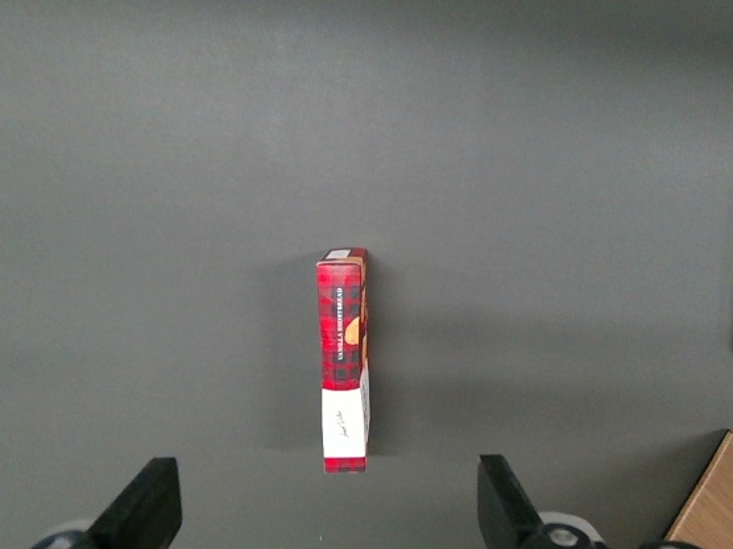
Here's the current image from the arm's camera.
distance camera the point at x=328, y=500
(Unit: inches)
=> 24.3in
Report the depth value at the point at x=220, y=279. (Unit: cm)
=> 57.3cm
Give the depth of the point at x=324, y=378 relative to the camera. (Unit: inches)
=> 18.8in
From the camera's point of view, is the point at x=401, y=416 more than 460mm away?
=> Yes
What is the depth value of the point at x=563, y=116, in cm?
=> 53.6cm
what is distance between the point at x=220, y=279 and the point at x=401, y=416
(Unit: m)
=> 0.261m
